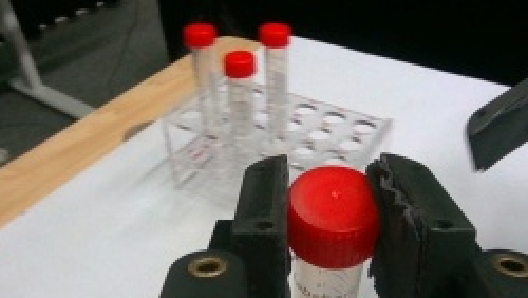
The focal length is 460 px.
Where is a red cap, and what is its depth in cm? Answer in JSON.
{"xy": [334, 216], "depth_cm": 8.3}
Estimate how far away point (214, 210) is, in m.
0.366
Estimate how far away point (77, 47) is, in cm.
202.5
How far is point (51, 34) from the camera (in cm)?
213.7
